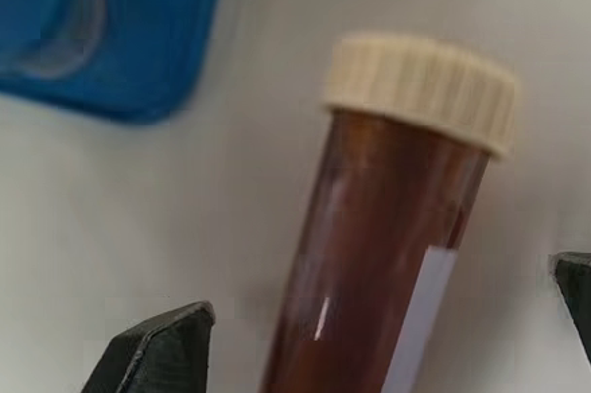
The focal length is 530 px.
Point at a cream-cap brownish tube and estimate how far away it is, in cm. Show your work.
Position in the image: (444, 88)
Endpoints: (332, 58), (513, 112)
Apparent size = √((513 - 332)² + (112 - 58)²) = 189 px
Physical size ≈ 3.0 cm
Depth = focal length × physical size / apparent size = 530 × 3.0 / 189 = 8.4 cm
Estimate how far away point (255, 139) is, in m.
0.109
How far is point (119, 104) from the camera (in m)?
0.110
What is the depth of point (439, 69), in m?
0.078
